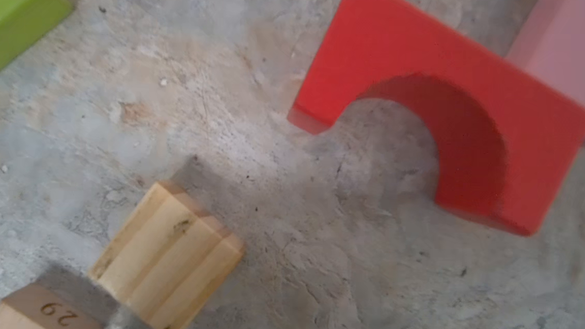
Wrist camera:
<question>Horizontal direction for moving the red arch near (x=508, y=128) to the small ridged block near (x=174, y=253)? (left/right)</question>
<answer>left</answer>
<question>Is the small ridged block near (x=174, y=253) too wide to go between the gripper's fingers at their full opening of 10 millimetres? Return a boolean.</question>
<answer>True</answer>
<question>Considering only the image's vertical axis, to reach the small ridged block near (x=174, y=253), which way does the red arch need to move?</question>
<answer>down</answer>
